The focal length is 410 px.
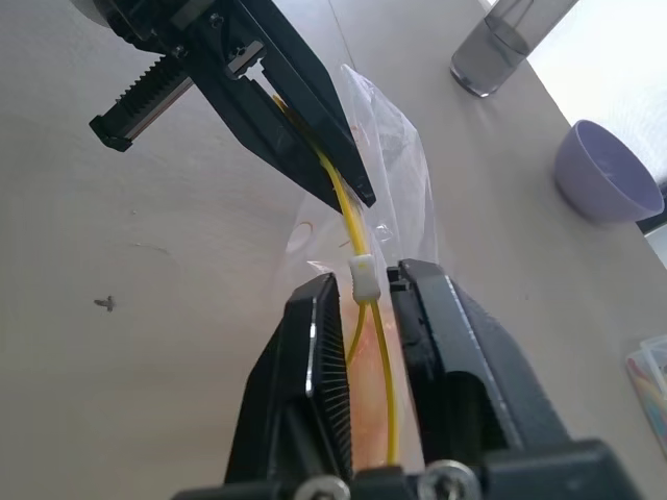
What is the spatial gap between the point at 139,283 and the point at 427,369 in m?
0.14

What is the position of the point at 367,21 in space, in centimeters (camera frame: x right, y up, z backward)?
(3.7, 23.1, -41.0)

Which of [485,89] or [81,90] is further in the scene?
[485,89]

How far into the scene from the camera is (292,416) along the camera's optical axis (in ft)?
0.21

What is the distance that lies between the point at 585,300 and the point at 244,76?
0.37 m

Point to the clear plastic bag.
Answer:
[401,167]

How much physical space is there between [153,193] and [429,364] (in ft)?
0.55

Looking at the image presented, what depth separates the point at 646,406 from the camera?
1.099 feet

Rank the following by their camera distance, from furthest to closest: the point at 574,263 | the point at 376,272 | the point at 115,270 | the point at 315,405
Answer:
the point at 574,263
the point at 115,270
the point at 376,272
the point at 315,405

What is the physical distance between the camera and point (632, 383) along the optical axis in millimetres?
346

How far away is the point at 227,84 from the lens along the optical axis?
13.0 centimetres

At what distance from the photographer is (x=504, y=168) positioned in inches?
16.44

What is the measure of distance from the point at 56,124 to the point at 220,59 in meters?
0.10

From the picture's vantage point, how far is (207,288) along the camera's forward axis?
18.4 cm

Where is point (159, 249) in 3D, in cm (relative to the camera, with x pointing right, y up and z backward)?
(-7.5, 0.0, -18.0)

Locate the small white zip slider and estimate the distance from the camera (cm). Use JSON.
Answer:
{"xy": [361, 275], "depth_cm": 9.7}

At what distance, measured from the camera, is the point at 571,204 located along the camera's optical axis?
0.47 metres

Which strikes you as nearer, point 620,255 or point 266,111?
point 266,111

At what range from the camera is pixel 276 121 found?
131 millimetres
